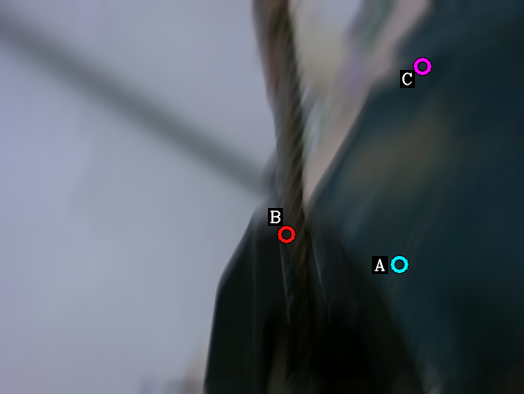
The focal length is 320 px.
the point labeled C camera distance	36.2cm
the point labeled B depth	7.4cm
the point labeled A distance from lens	23.6cm
